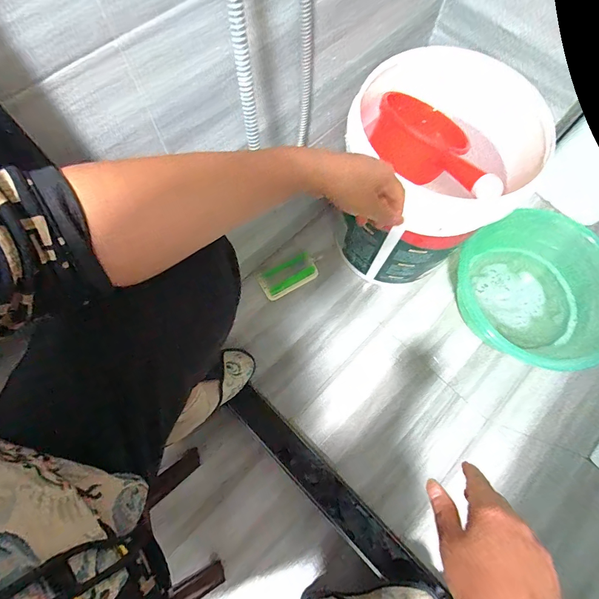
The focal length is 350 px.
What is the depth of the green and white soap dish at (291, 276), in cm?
83.2
